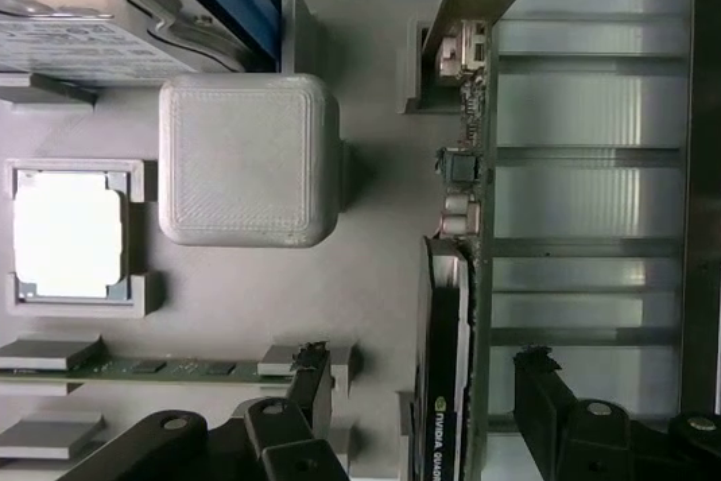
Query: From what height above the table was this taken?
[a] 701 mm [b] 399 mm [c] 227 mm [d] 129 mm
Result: [c]
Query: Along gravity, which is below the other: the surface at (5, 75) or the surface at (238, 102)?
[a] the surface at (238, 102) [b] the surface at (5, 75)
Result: [b]
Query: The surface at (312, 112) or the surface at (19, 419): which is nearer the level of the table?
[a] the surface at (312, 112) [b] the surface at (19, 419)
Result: [b]
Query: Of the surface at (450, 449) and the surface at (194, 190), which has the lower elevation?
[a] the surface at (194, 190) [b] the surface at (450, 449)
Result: [b]
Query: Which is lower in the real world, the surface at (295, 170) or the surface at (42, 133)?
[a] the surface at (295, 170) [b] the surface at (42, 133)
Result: [b]
